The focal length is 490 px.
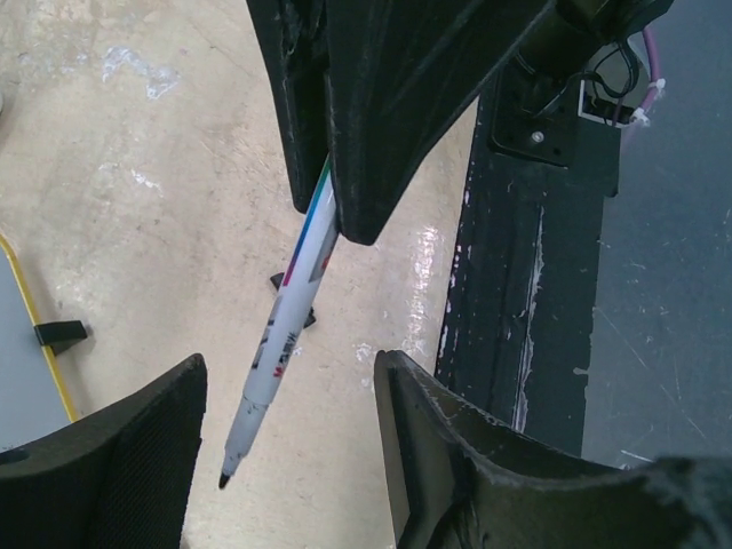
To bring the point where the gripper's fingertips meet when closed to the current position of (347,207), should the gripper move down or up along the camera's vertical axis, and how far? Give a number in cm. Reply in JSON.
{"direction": "up", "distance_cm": 4.2}

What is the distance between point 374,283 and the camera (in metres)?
0.357

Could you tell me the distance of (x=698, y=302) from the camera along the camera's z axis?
0.405 m

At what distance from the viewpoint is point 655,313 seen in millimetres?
395

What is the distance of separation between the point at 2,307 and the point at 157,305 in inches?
3.47

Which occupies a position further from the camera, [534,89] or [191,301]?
[534,89]

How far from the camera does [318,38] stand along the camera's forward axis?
0.104 metres

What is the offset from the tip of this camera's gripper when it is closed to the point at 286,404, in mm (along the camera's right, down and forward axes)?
(-33, 61, 176)

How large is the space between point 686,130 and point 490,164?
189mm

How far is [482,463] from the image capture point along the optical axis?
0.074 meters

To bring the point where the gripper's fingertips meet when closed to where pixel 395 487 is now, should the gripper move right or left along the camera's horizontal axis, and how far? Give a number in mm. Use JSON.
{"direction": "right", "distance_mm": 27}

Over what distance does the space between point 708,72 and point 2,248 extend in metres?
0.588

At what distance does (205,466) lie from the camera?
0.990ft

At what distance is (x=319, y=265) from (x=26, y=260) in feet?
0.897

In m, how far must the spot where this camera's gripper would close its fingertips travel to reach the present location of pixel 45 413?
0.196

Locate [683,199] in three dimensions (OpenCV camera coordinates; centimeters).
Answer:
(26.2, -6.2, 42.8)

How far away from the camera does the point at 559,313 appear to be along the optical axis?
1.236ft

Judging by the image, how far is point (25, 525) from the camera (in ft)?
0.165

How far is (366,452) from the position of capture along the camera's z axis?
327mm

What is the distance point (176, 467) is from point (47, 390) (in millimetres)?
210

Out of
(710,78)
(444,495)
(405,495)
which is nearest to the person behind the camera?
(444,495)

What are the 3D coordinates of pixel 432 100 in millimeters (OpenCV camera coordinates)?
(15, -40, 114)

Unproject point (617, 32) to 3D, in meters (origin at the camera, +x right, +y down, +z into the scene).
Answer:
(0.171, -0.166, 0.350)

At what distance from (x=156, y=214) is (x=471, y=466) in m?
0.315

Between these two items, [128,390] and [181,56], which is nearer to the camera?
[128,390]

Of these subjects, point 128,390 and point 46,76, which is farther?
point 46,76

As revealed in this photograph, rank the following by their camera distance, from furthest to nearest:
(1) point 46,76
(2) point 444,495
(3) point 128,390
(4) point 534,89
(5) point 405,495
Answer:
(4) point 534,89, (1) point 46,76, (3) point 128,390, (5) point 405,495, (2) point 444,495
